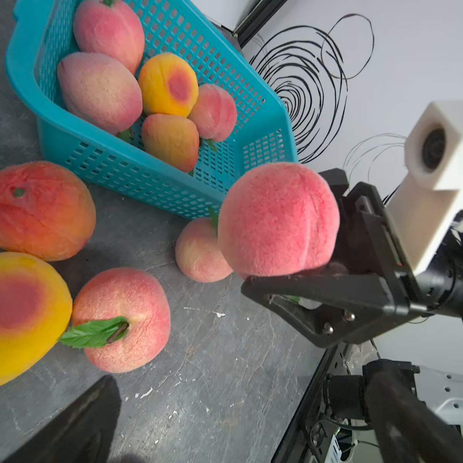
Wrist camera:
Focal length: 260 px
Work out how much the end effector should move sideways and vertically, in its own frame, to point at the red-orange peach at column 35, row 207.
Go 14.0 cm left and 2.5 cm up.
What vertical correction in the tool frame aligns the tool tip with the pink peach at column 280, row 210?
Roughly 3.8 cm up.
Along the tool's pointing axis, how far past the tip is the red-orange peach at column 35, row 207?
10.5 cm along the approach axis.
